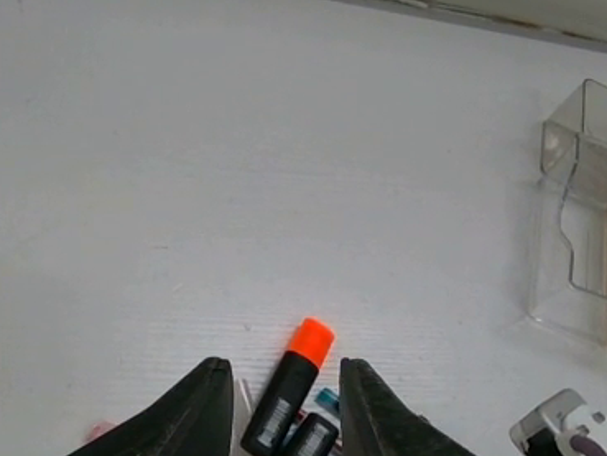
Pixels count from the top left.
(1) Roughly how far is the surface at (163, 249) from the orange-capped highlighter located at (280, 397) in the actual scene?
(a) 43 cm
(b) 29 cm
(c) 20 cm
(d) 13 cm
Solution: d
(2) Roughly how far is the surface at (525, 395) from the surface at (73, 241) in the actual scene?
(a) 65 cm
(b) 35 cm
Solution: b
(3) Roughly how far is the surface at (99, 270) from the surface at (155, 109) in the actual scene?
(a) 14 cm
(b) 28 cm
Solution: a
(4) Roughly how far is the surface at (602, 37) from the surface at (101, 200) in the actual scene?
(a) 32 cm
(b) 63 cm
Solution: b
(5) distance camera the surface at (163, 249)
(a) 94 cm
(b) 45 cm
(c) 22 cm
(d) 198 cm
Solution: b
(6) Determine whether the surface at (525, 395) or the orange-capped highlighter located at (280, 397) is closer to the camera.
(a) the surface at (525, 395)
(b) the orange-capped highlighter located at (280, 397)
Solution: b
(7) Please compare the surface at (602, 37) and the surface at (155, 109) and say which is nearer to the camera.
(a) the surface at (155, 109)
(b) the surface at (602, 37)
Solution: a
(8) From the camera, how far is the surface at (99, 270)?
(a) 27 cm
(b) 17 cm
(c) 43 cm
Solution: c
